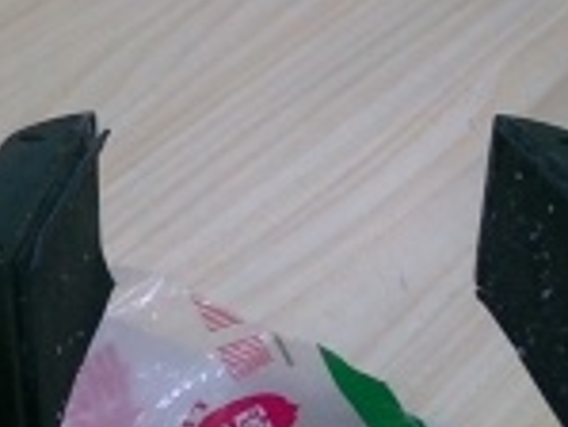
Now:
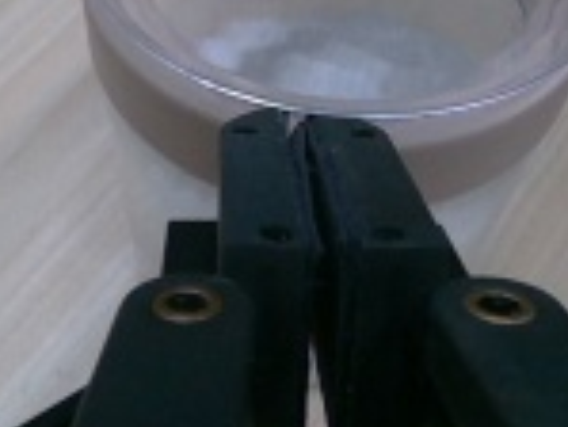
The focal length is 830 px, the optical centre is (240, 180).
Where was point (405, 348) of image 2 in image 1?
on the gripper
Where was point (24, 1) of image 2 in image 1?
out of view
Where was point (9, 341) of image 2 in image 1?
hidden
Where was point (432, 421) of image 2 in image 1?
on the gripper
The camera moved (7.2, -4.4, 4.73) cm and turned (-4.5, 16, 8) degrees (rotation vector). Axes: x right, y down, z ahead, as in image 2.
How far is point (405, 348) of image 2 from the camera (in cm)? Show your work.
Match in image 1: it moves with the camera, so can't triangulate
Estimated depth: about 8.0 cm
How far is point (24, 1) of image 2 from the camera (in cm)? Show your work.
Match in image 1: out of view, so can't triangulate
Estimated depth: about 24.8 cm
